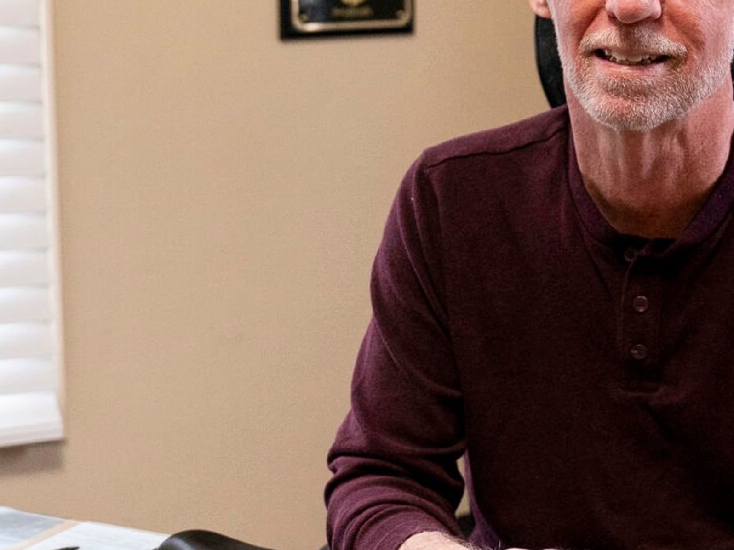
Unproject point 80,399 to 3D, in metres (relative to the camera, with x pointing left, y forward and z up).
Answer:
(0.46, 2.50, -0.20)

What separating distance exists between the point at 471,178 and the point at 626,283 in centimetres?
22

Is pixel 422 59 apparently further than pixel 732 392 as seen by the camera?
Yes

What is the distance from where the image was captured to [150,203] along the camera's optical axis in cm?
251

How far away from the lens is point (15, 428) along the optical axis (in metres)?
2.44

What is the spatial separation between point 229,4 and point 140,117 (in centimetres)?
23

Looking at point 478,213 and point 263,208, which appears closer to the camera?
point 478,213

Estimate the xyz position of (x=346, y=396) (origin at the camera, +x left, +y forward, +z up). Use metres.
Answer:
(0.03, 2.73, -0.21)

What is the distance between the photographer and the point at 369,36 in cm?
264

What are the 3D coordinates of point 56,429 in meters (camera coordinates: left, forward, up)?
(0.49, 2.47, -0.24)

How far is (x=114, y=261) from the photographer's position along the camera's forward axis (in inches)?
98.0

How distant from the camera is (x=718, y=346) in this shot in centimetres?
152

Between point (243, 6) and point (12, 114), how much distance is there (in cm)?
41

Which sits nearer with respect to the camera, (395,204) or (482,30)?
(395,204)

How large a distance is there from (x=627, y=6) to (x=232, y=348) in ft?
4.13

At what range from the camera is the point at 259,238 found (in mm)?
2601

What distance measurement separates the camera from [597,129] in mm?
1583

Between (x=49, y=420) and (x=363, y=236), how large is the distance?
24.1 inches

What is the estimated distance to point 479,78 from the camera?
2.74m

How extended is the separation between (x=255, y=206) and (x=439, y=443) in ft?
3.41

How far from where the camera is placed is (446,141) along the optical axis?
2.01 metres
